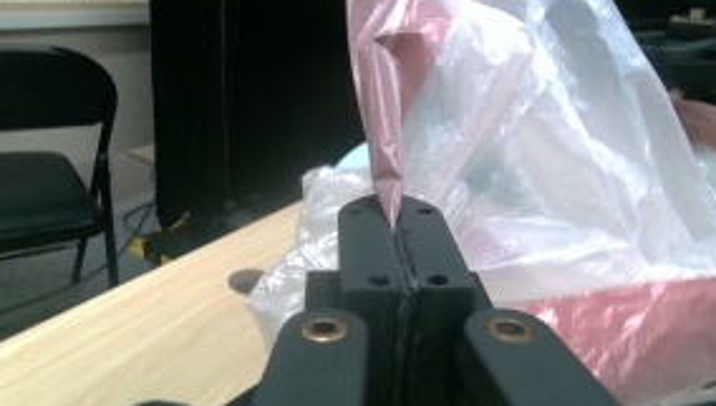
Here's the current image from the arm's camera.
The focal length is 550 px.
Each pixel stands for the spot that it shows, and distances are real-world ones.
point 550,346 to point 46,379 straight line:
440 millimeters
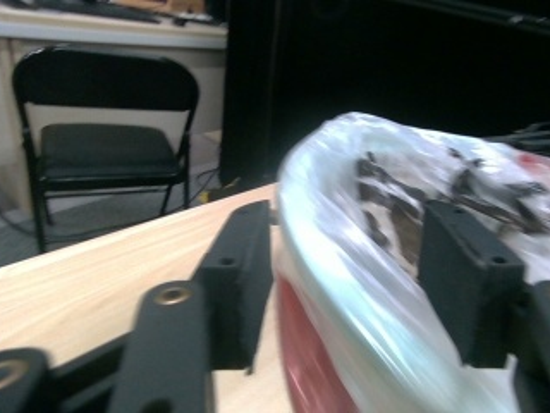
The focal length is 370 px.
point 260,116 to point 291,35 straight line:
358 millimeters
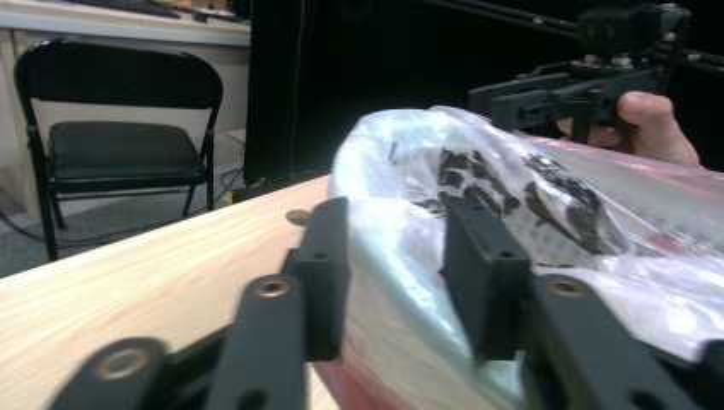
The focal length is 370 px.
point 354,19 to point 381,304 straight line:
1597 millimeters
